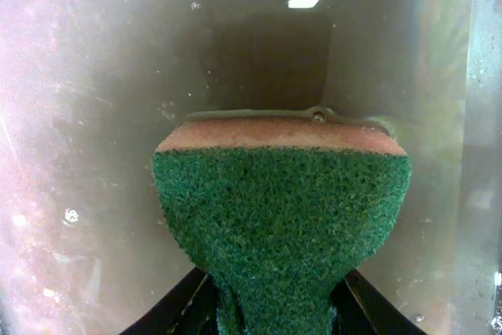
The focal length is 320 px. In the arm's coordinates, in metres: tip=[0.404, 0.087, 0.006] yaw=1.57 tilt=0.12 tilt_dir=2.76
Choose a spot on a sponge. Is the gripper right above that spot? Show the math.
Sponge: at (282, 187)
Where the gripper would land: (273, 273)
Offset right in the picture ≈ 0.002 m
Offset up in the picture ≈ 0.035 m
Picture right, in the arm's axes = (cos(yaw), sin(yaw)) = (cos(1.57), sin(1.57)) = (0.001, 1.000)
Picture up, in the arm's axes = (-sin(yaw), cos(yaw)) = (-1.000, 0.001)
Move = offset right × picture right + offset up × picture up = 0.002 × (0.001, 1.000) + 0.035 × (-1.000, 0.001) = (-0.035, 0.002) m
New position = tip + move = (0.404, 0.087) + (-0.035, 0.002) = (0.369, 0.089) m
Length of the move = √((-0.035)² + 0.002²) = 0.035 m
Lined up (within 0.02 m)? 0.035 ≥ 0.02, so no
